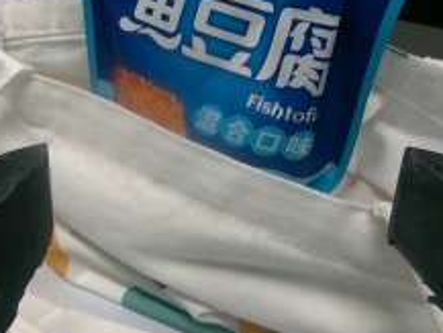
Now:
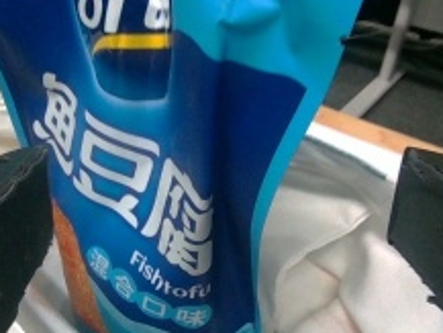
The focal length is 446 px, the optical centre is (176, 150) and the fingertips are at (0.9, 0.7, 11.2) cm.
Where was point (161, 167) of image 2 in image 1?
[277, 18]
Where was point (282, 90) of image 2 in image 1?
out of view
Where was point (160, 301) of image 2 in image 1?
[276, 132]
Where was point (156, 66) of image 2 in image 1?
out of view
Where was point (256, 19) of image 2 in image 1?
out of view
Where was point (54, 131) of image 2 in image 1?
[148, 20]
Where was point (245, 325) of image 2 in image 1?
[328, 164]
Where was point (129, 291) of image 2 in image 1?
[243, 134]
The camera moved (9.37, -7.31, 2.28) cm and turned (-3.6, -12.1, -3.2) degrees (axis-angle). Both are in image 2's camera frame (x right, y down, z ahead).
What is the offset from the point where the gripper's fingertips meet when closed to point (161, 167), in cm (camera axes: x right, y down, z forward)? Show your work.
Match in image 1: (277, 18)
Lens distortion: small
Without the rotation = (277, 18) rotated by (3.6, 12.1, 3.2) degrees = (395, -16)
Parallax in x = 395 - 161 = 234 px
Pixels from centre = 395 - 176 = 219 px
Depth = (focal length * move right - pixels from centre * move ahead) / parallax = (446 * 9.37 - 219 * 2.28) / 234 = (4179.02 - 499.32) / 234 = 3679.7 / 234 = 15.7 cm
Right of the camera = (x - centre x) * depth / focal length = (161 - 176) * 15.7 / 446 = -0.5 cm
Down from the camera = (y - centre y) * depth / focal length = (167 - 150) * 15.7 / 446 = 0.6 cm
Offset = (right, down, depth) - fingertips = (-0.5, 0.6, 15.7) - (0.9, 0.7, 11.2) = (-1.4, -0.1, 4.5) cm
Would closing now pinch that exact spot? no
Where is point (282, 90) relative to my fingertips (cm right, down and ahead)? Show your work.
Match in image 1: out of view, so can't triangulate
Depth by eye ~ 10.3 cm
Right of the camera = (x - centre x) * depth / focal length = (282 - 176) * 10.3 / 446 = 2.4 cm
Down from the camera = (y - centre y) * depth / focal length = (90 - 150) * 10.3 / 446 = -1.4 cm
Offset = (right, down, depth) - fingertips = (2.4, -1.4, 10.3) - (0.9, 0.7, 11.2) = (1.5, -2.1, -0.9) cm
Would closing now pinch that exact spot? no
